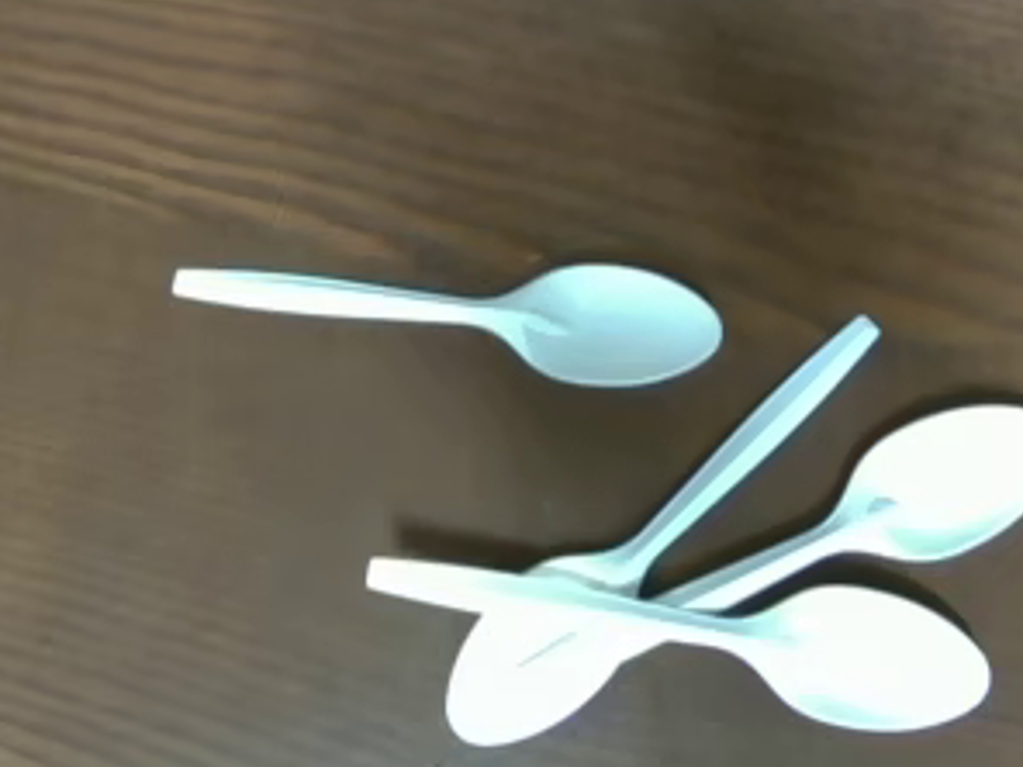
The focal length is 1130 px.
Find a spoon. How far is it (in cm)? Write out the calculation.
Position in the image: (858, 658)
Edge pixels: (366, 577), (990, 680)
Size in the image = √((990 − 366)² + (680 − 577)²) = 632 px
Real size ≈ 17.5 cm
Depth = focal length × real size / size in the image = 1130 × 17.5 / 632 = 31.3 cm
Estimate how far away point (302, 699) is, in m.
0.32
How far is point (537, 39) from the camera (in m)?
0.36
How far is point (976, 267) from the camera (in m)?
0.34
